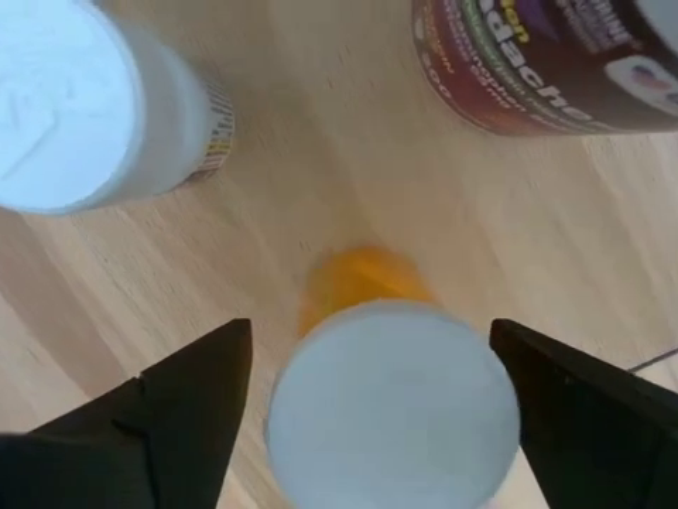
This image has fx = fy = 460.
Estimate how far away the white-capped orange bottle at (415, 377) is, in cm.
7.8
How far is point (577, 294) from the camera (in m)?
0.148
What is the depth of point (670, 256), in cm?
14.5
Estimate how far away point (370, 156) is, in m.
0.138
